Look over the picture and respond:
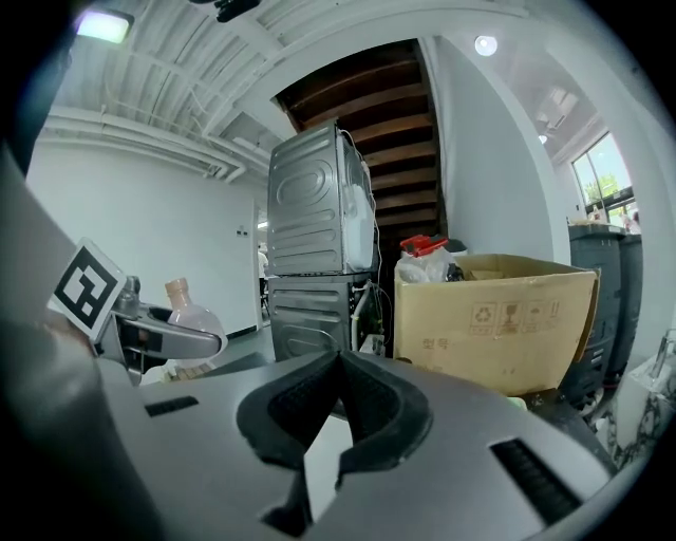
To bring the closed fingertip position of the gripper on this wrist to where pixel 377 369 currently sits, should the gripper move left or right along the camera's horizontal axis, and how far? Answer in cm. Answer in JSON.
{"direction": "right", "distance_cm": 2.8}

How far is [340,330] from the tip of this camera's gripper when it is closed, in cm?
61.4

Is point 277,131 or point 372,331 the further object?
point 277,131

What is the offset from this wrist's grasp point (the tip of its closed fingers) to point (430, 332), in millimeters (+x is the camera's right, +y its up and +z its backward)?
(193, -73, -184)

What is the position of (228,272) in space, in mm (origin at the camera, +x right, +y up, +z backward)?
(-1509, -17, -1904)

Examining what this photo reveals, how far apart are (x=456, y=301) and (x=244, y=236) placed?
2555mm

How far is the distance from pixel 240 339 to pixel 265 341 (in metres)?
0.38

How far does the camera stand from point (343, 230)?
2.226 feet

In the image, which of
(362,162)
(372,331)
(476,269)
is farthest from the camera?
(362,162)

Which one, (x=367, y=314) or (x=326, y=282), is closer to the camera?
(x=326, y=282)

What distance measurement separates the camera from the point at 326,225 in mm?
694

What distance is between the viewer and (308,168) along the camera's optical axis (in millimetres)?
726

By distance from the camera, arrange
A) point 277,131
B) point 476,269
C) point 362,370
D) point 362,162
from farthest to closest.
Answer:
point 277,131 → point 362,162 → point 476,269 → point 362,370

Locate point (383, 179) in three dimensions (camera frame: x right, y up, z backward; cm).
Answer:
(49.4, 103.5, -161.9)

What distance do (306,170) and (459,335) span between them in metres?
0.90

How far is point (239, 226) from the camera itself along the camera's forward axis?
205.9 cm

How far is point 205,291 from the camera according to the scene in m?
1.61

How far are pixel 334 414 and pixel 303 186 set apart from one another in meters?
0.90

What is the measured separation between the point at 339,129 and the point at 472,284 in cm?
96.3

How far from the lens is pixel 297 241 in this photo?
2.509ft

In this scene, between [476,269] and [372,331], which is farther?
[372,331]

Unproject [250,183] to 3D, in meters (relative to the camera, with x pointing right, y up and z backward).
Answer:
(-1.439, 1.413, -2.188)

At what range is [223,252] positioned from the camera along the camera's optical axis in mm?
1845

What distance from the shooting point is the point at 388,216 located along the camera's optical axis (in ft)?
6.72

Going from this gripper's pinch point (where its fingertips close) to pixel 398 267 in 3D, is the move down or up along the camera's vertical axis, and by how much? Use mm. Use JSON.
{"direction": "up", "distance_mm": 64}

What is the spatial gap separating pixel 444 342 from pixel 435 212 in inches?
80.26

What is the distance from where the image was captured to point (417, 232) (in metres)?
2.11
